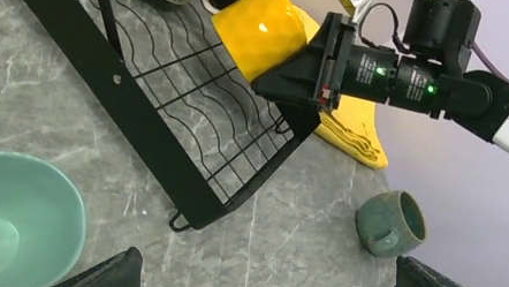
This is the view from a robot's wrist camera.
Seen from the camera, does reaching the teal-glazed mug @ column 12, row 212 from its right put the hand between the glossy yellow mug @ column 259, row 29 and the teal-glazed mug @ column 12, row 212? Yes.
If the two objects switched spots, which would shift left in the camera's view, the glossy yellow mug @ column 259, row 29 or the teal-glazed mug @ column 12, row 212? The glossy yellow mug.
